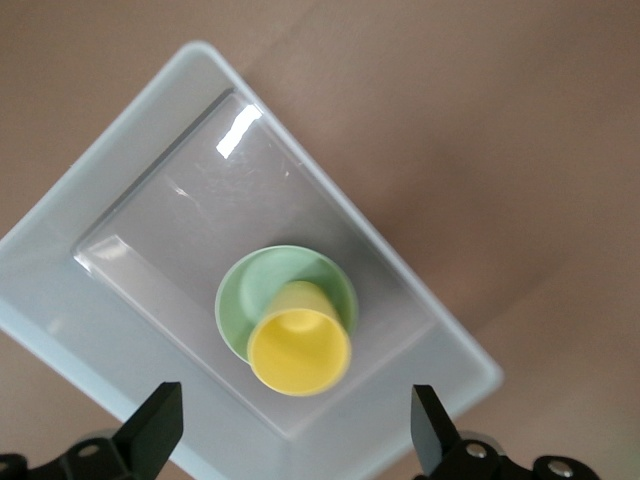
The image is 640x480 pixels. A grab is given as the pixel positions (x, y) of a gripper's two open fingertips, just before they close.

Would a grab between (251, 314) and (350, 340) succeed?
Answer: Yes

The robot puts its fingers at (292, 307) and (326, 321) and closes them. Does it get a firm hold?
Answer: No

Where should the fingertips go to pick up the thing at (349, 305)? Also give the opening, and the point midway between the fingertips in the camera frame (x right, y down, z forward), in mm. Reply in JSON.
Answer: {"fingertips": [[245, 325], [354, 327]], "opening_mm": 90, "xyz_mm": [-19, 67, 319]}

